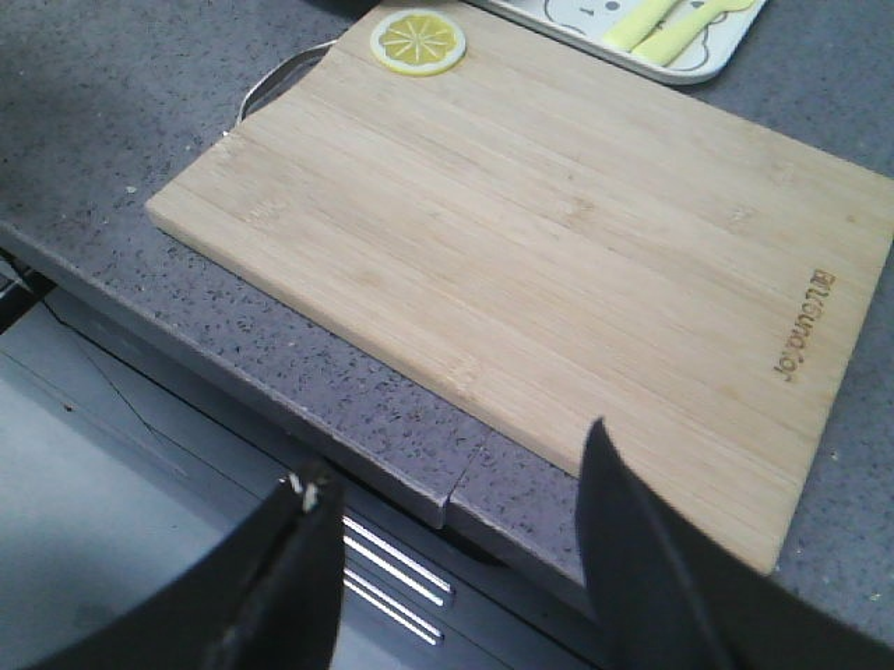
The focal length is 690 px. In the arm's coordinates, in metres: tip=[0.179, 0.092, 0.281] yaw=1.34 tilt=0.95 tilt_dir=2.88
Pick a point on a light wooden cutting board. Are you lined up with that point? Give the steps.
Light wooden cutting board: at (566, 243)
Going straight down, the gripper lands at: (448, 657)
Gap right in the picture ≈ 0.063 m
Gap up in the picture ≈ 0.186 m
Picture right, in the arm's axes = (cos(yaw), sin(yaw)) = (cos(1.34), sin(1.34)) = (0.229, 0.973)
Picture up, in the arm's axes = (-sin(yaw), cos(yaw)) = (-0.973, 0.229)
Move = gap right × picture right + gap up × picture up = 0.063 × (0.229, 0.973) + 0.186 × (-0.973, 0.229) = (-0.167, 0.104) m
Goal = tip + move = (0.179, 0.092) + (-0.167, 0.104) = (0.012, 0.196) m
Distance to move = √((-0.167)² + 0.104²) = 0.197 m
Lined up (within 0.02 m)? 0.197 ≥ 0.02, so no
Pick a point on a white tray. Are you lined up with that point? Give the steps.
White tray: at (708, 56)
Going straight down, the gripper lands at: (448, 657)
Gap right in the picture ≈ 0.175 m
Gap up in the picture ≈ 0.349 m
Picture right, in the arm's axes = (cos(yaw), sin(yaw)) = (cos(1.34), sin(1.34)) = (0.229, 0.973)
Picture up, in the arm's axes = (-sin(yaw), cos(yaw)) = (-0.973, 0.229)
Move = gap right × picture right + gap up × picture up = 0.175 × (0.229, 0.973) + 0.349 × (-0.973, 0.229) = (-0.300, 0.250) m
Goal = tip + move = (0.179, 0.092) + (-0.300, 0.250) = (-0.121, 0.342) m
Distance to move = √((-0.300)² + 0.250²) = 0.391 m
Lined up (within 0.02 m)? 0.391 ≥ 0.02, so no
